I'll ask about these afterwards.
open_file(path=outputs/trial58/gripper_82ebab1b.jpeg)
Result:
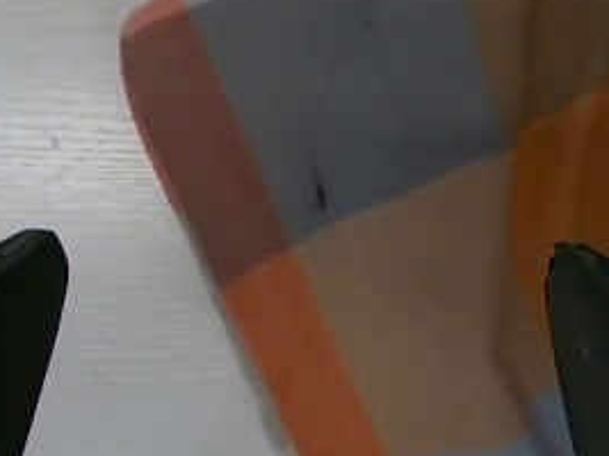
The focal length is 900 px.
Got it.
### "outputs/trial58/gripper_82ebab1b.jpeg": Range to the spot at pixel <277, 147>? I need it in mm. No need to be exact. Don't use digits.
Three hundred fifty-five millimetres.

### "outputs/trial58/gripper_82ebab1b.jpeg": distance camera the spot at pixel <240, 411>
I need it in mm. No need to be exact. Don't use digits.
Three hundred eighty millimetres.

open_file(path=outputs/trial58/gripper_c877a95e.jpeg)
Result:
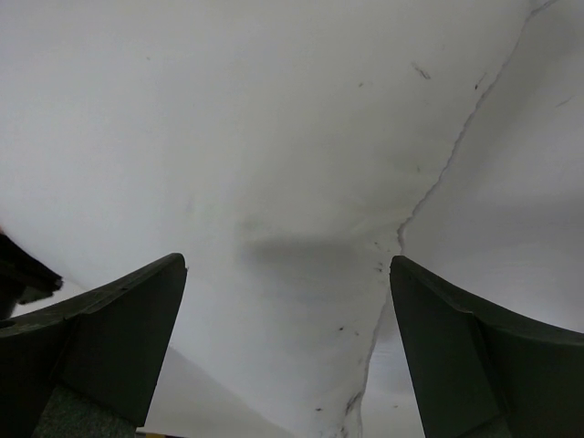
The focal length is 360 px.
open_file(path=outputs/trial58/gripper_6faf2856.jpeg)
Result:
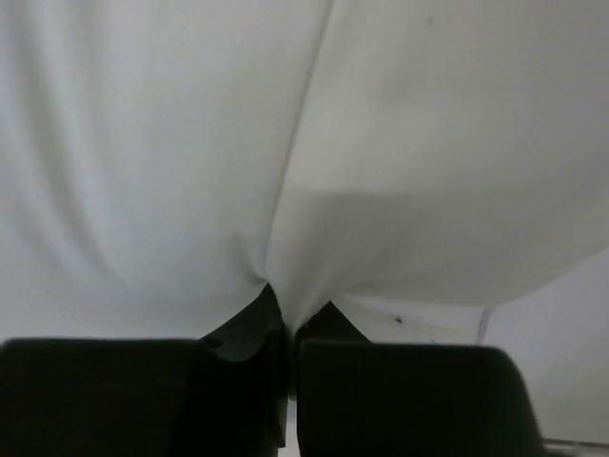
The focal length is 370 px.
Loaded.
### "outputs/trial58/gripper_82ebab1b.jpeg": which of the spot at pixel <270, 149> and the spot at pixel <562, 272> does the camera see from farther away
The spot at pixel <270, 149>.

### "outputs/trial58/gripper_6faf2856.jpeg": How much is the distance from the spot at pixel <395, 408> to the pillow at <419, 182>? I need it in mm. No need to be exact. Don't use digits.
One hundred twenty-eight millimetres.

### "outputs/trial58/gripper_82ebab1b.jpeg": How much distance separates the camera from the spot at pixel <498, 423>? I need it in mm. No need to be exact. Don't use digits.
Three hundred sixty-two millimetres.

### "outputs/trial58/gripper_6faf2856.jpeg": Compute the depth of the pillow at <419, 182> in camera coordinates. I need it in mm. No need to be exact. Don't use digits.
One hundred forty-nine millimetres.

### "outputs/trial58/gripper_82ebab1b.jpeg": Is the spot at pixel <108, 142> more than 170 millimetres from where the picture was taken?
Yes.

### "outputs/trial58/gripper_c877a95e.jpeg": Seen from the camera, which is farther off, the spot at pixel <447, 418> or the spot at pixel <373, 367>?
The spot at pixel <373, 367>.

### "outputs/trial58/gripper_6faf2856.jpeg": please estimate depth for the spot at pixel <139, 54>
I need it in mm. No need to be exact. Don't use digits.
One hundred thirty-three millimetres.

